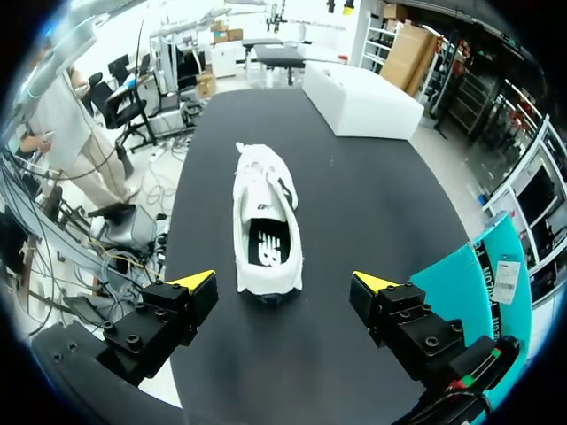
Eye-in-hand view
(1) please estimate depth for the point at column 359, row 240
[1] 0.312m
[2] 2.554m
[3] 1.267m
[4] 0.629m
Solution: 1
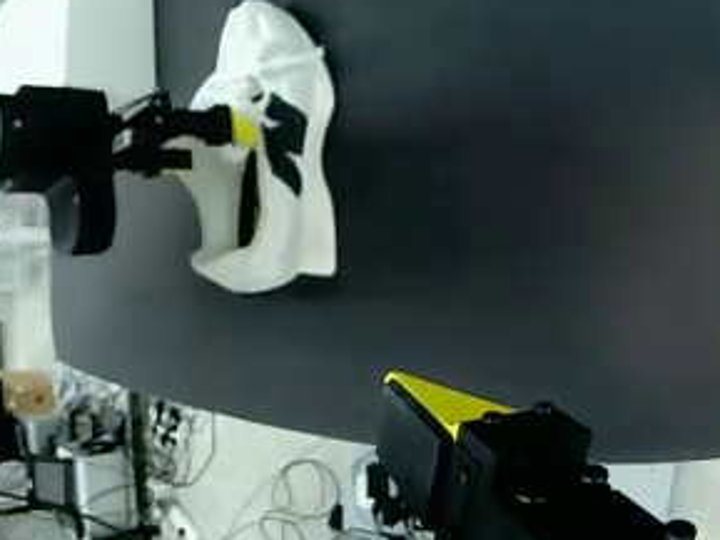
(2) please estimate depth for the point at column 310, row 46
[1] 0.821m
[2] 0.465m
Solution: 2
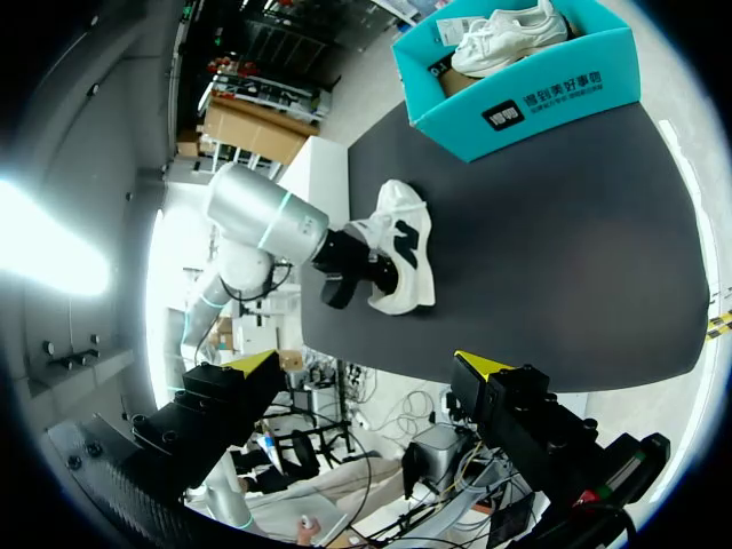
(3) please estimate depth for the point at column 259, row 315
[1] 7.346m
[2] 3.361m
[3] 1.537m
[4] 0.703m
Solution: 2
